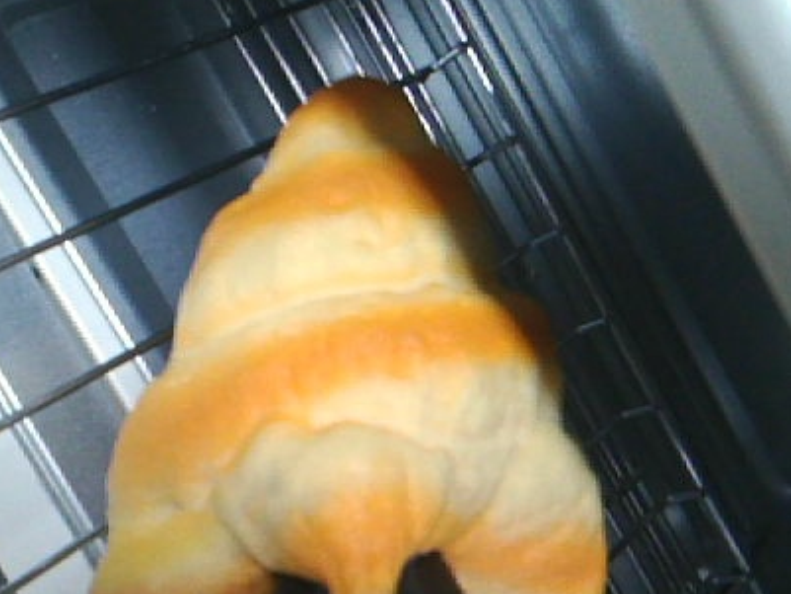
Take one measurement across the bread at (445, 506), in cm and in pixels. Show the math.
True span ≈ 6.2 cm
Endpoints: (155, 383), (605, 574)
Span in pixels = sqrt((605 - 155)^2 + (574 - 383)^2) = 489 px
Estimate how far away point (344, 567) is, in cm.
9.8
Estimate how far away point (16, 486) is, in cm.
18.5
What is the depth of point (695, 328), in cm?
30.7
